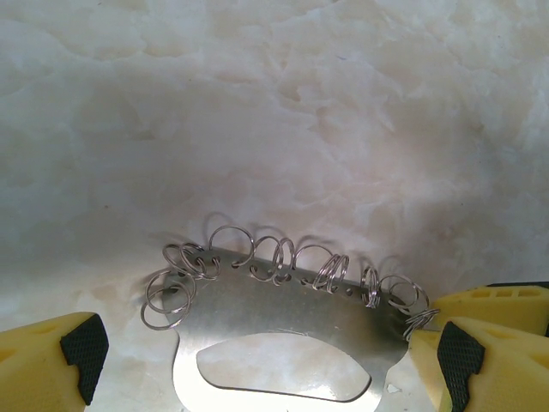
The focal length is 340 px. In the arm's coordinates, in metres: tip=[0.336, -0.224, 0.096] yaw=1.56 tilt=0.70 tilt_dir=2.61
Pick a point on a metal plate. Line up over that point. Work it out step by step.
Metal plate: at (235, 305)
Going straight down, the gripper lands at: (207, 298)
Offset right in the image ≈ 0.015 m
Offset up in the image ≈ -0.004 m
Image right, in the arm's axes = (cos(yaw), sin(yaw)) = (cos(1.56), sin(1.56)) = (0.011, 1.000)
Image up, in the arm's axes = (-sin(yaw), cos(yaw)) = (-1.000, 0.011)
Move = offset right · image right + offset up · image up = 0.015 · (0.011, 1.000) + (-0.004) · (-1.000, 0.011) = (0.004, 0.015) m
Target = tip + move = (0.336, -0.224) + (0.004, 0.015) = (0.340, -0.209) m
Length of the move = √(0.004² + 0.015²) = 0.016 m
Lined up to begin with (within 0.02 m)? 0.016 < 0.02, so yes
